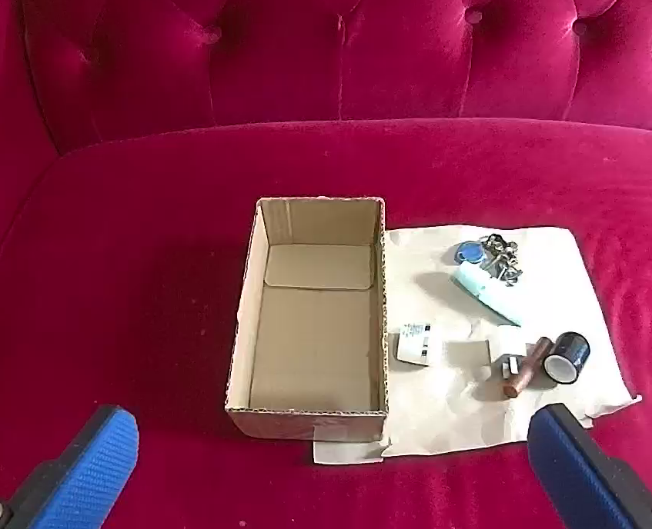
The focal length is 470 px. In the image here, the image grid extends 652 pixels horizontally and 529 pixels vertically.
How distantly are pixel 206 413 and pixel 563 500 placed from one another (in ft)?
1.153

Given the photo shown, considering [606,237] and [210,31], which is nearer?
[606,237]

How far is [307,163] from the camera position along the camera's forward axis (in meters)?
0.587

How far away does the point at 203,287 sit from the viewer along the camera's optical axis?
47.3 centimetres

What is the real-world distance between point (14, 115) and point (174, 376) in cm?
46.6

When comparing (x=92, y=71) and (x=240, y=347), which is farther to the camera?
(x=92, y=71)

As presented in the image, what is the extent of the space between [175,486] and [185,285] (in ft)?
0.672

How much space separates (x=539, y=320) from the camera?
439 millimetres

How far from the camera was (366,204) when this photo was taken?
1.461ft

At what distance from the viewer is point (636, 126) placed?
661 millimetres

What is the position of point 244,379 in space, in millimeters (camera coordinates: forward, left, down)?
(382, 67, 95)

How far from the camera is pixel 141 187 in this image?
22.70 inches

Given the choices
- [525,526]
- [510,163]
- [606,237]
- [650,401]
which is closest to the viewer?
[525,526]

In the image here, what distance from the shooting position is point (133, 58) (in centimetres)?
59.0

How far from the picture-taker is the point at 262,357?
0.420 m

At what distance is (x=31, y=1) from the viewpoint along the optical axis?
51.8 centimetres

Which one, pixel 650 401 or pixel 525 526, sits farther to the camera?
pixel 650 401

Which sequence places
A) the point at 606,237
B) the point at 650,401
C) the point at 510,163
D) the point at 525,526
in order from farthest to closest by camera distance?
the point at 510,163
the point at 606,237
the point at 650,401
the point at 525,526

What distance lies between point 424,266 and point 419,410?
0.509ft

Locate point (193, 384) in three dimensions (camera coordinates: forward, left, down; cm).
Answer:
(40.7, 11.9, 10.7)

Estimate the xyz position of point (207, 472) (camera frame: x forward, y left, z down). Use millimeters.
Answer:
(360, 98, 171)

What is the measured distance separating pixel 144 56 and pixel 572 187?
603 millimetres

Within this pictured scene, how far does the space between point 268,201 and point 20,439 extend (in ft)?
1.109
